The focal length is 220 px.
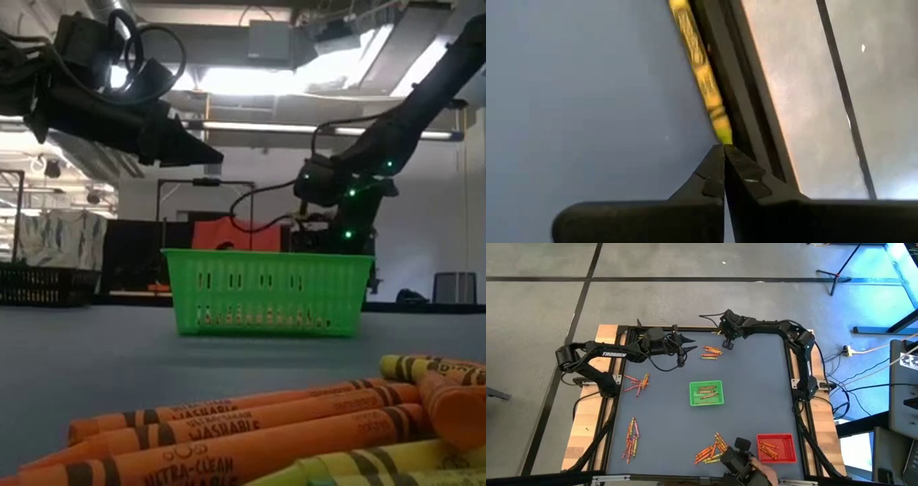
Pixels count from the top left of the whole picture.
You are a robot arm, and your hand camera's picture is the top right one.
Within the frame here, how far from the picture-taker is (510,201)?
0.084 metres

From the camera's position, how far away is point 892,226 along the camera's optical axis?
3.5 centimetres

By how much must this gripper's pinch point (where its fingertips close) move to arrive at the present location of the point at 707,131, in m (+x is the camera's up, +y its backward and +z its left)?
(0.013, -0.004, 0.007)

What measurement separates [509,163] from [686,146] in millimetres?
71

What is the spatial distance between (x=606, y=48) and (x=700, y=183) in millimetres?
71

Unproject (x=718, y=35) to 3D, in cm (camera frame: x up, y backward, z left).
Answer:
(3.8, -9.9, -0.8)

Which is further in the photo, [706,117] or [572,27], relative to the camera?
[706,117]

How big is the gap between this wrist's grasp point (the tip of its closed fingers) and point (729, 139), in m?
0.010

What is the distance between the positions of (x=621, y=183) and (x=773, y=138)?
0.246ft

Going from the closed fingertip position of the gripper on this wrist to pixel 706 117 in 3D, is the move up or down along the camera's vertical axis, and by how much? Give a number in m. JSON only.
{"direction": "up", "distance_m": 0.020}

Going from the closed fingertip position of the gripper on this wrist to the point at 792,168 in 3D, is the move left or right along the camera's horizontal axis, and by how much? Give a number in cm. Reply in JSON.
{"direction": "right", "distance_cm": 3.7}

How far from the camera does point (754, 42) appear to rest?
104 millimetres

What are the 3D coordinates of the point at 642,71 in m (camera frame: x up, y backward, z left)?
(0.023, -0.101, 0.027)

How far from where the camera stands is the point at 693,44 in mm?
100

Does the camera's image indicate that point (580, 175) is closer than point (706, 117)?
Yes

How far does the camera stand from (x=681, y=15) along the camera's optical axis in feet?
0.325

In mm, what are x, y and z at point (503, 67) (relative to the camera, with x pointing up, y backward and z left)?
(20, -82, 75)

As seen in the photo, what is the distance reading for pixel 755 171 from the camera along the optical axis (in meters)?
0.075

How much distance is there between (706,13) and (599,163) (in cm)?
8.1

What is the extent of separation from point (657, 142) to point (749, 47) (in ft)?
0.203

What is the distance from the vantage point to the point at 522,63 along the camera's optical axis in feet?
0.277

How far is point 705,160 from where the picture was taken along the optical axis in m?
0.085

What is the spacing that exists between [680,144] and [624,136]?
26 mm

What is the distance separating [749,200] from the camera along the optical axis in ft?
0.209
